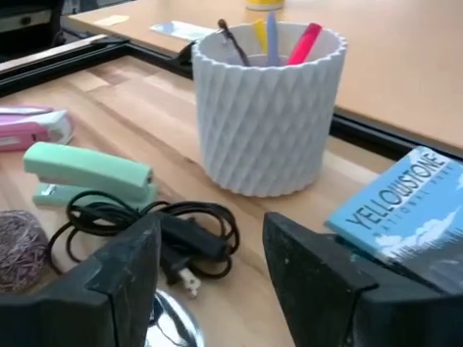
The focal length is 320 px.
If the blue book were spun around to face directly away from the mint-green stapler, which side of the picture would it be facing, left or right?
A: right
B: left
Answer: A
With the origin at the mint-green stapler and x increasing to the left in the image, is the blue book's x coordinate positive or negative?
A: positive
B: negative
Answer: B
